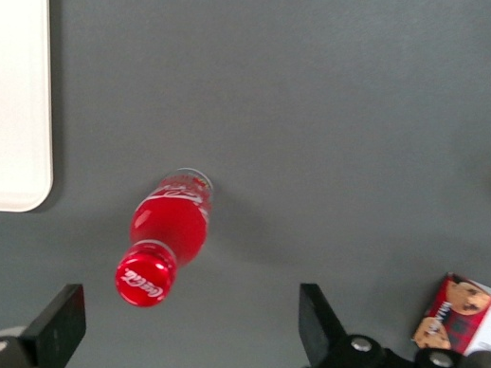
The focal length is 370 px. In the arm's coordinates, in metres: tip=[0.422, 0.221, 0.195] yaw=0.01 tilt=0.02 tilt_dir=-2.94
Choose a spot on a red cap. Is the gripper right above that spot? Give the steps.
Red cap: at (146, 269)
Spot straight below the gripper: (201, 222)
Error right in the picture ≈ -0.025 m
Error up in the picture ≈ -0.006 m
Picture right, in the arm's axes = (cos(yaw), sin(yaw)) = (cos(0.01), sin(0.01)) = (1.000, 0.010)
Picture up, in the arm's axes = (-sin(yaw), cos(yaw)) = (-0.010, 1.000)
Move = error right × picture right + error up × picture up = -0.025 × (1.000, 0.010) + (-0.006) × (-0.010, 1.000) = (-0.025, -0.006) m
Target = tip + move = (0.422, 0.221) + (-0.025, -0.006) = (0.397, 0.215) m
Length of the move = √((-0.025)² + (-0.006)²) = 0.026 m
Lined up (within 0.02 m)? 0.026 ≥ 0.02, so no
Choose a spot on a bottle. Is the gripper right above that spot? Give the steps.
Bottle: at (170, 222)
Spot straight below the gripper: (201, 222)
Error right in the picture ≈ -0.019 m
Error up in the picture ≈ 0.005 m
Picture right, in the arm's axes = (cos(yaw), sin(yaw)) = (cos(0.01), sin(0.01)) = (1.000, 0.010)
Picture up, in the arm's axes = (-sin(yaw), cos(yaw)) = (-0.010, 1.000)
Move = error right × picture right + error up × picture up = -0.019 × (1.000, 0.010) + 0.005 × (-0.010, 1.000) = (-0.019, 0.005) m
Target = tip + move = (0.422, 0.221) + (-0.019, 0.005) = (0.403, 0.226) m
Length of the move = √((-0.019)² + 0.005²) = 0.01965 m
Lined up (within 0.02 m)? 0.01965 < 0.02, so yes
